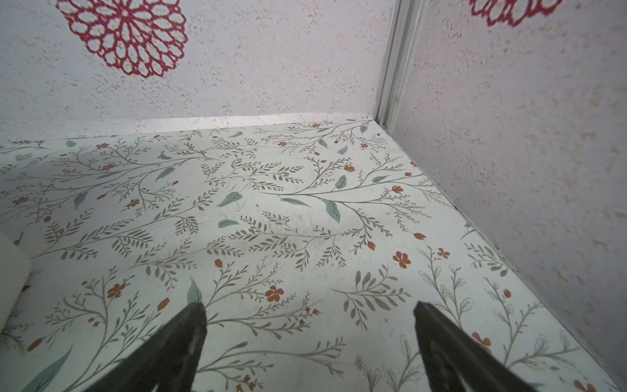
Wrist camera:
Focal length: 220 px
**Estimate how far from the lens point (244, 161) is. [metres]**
0.338

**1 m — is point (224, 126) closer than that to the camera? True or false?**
True.

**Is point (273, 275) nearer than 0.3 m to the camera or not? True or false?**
True.

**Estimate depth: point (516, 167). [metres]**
0.252

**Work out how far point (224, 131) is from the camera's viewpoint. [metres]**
0.412

